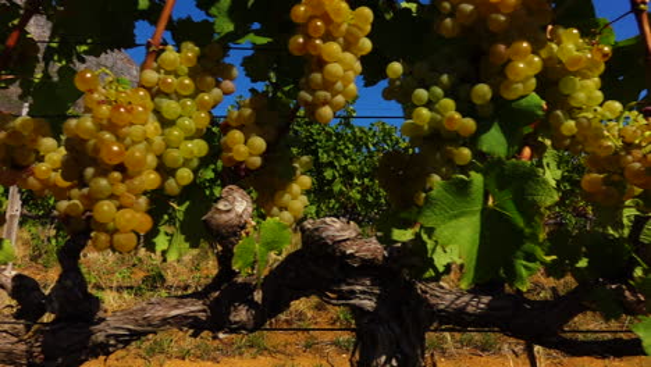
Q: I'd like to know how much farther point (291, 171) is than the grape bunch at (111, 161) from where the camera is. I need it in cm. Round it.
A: 13 cm
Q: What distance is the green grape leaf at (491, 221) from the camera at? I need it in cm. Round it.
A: 85 cm
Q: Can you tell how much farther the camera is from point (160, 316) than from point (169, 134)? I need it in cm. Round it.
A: 24 cm
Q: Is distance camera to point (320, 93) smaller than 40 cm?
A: no
